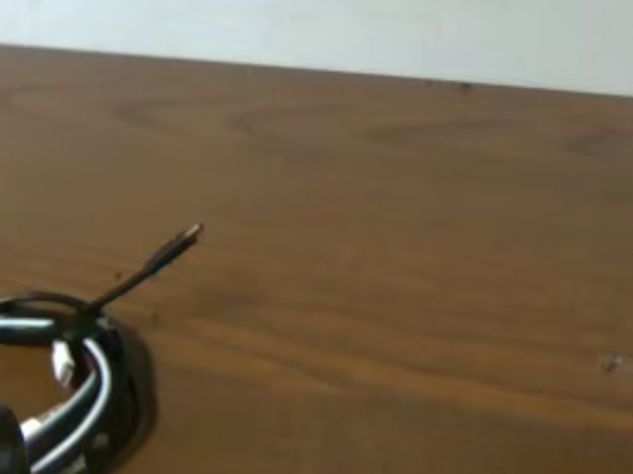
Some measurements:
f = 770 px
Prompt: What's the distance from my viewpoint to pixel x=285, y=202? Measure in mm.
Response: 464 millimetres.

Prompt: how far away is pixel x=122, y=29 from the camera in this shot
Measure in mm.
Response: 668 millimetres.

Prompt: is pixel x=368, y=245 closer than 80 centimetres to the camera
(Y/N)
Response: Y.

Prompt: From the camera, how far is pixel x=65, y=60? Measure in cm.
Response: 67.1 centimetres.

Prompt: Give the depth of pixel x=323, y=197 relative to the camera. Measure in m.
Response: 0.467 metres.

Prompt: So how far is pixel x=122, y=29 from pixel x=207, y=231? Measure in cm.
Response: 30.1 centimetres.

